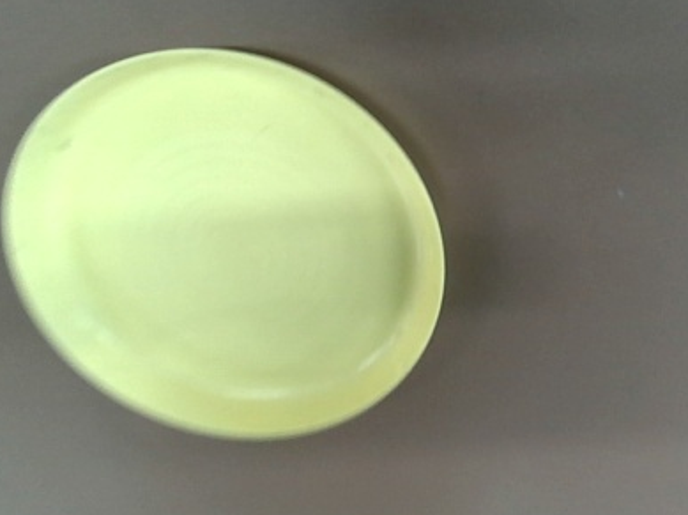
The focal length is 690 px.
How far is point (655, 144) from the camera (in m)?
0.28
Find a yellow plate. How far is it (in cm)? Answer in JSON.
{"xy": [225, 246], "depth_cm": 30.5}
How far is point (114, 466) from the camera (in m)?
0.38
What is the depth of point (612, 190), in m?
0.29
